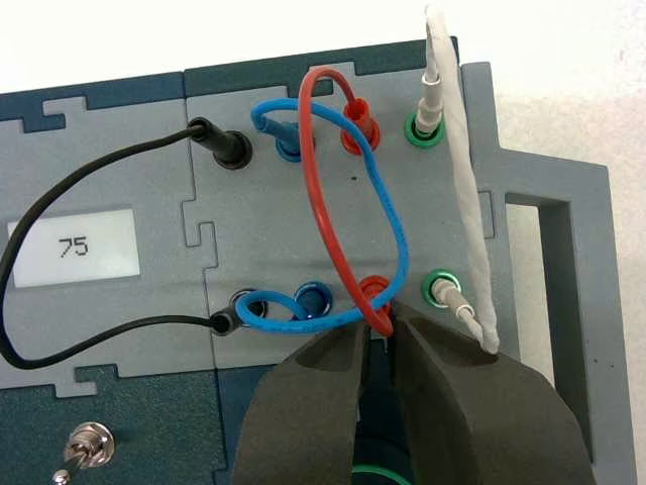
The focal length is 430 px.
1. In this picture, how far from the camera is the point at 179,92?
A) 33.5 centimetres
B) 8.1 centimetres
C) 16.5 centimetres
C
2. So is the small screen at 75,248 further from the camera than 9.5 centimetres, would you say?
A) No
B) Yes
B
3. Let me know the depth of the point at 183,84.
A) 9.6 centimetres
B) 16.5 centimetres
B
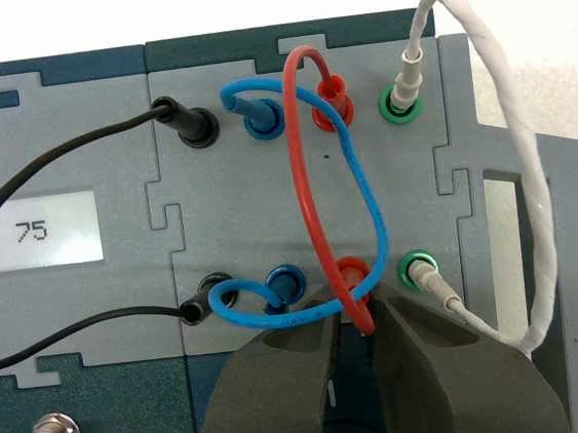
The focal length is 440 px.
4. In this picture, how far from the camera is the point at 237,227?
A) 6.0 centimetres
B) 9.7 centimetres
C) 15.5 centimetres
C
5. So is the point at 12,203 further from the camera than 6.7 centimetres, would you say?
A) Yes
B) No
A
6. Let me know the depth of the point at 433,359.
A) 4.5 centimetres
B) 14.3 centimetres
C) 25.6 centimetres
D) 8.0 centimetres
D
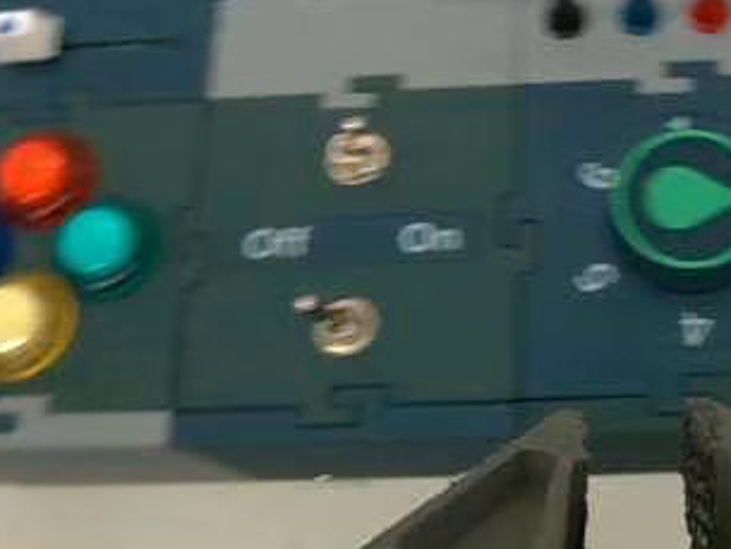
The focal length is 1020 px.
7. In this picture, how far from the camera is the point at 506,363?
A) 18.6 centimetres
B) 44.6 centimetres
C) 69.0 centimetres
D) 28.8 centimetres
D
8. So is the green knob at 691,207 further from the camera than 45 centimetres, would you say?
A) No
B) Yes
A
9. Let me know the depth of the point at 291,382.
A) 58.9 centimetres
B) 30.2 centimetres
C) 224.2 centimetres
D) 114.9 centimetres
B
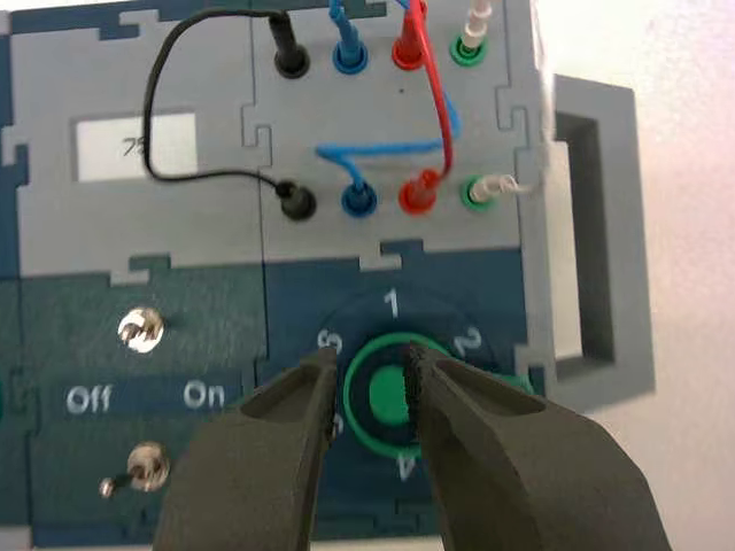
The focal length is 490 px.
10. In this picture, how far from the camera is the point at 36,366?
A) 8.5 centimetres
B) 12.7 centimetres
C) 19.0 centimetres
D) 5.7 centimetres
C
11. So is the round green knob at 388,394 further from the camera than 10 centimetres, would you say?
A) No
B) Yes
B
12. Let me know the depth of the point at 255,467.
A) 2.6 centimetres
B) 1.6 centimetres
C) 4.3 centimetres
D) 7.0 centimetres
D
